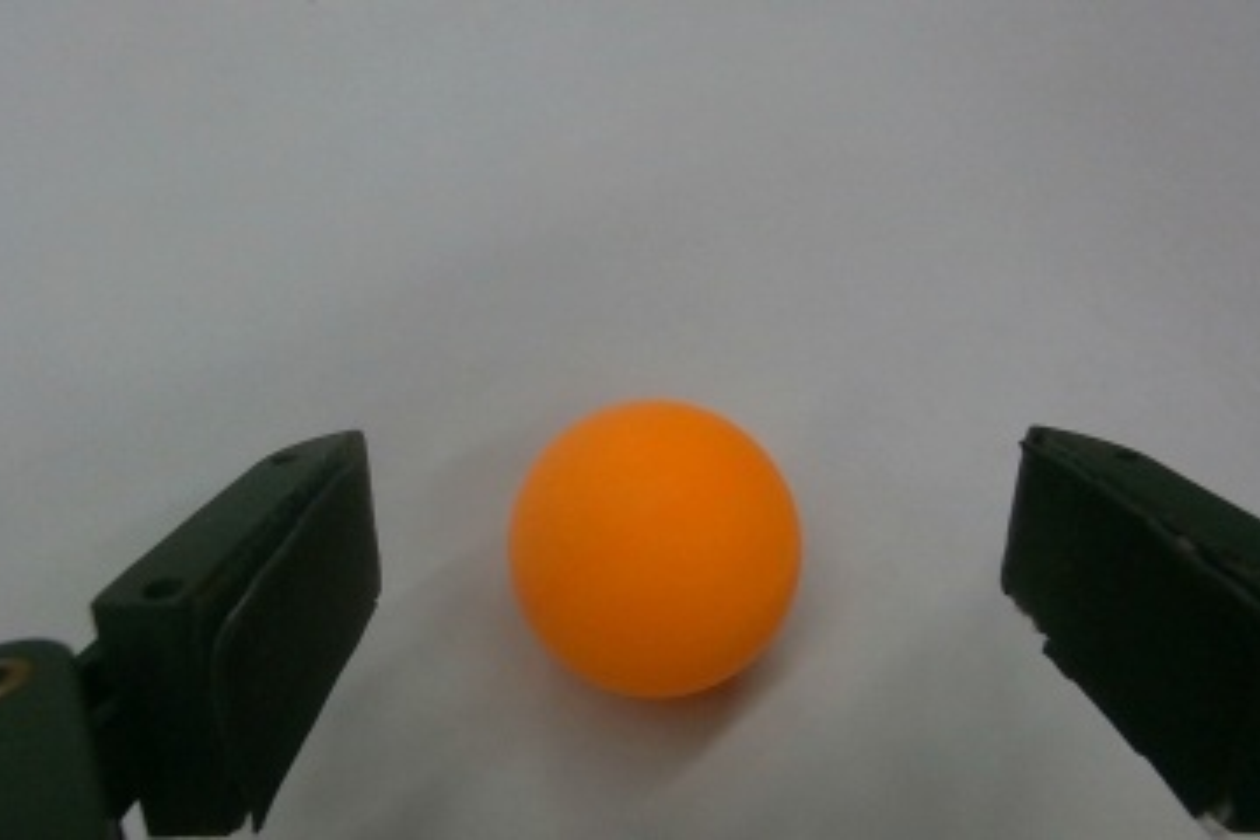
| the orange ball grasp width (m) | 0.04 |
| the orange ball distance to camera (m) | 0.09 |
